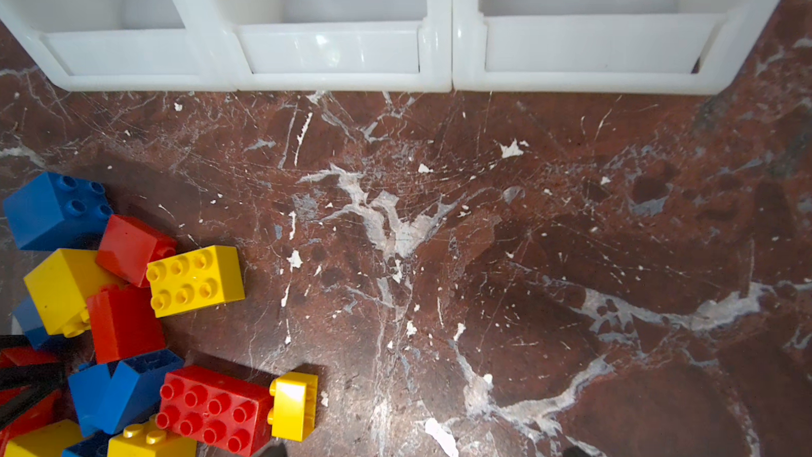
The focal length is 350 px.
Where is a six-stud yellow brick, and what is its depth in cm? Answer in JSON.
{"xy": [193, 280], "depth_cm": 20.5}
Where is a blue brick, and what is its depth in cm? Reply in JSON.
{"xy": [57, 211], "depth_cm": 21.0}
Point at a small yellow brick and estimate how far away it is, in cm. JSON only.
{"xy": [296, 386], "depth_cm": 19.9}
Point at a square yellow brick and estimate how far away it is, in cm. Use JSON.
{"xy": [33, 455], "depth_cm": 21.2}
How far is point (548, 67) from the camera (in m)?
0.157
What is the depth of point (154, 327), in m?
0.225
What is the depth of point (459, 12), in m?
0.146
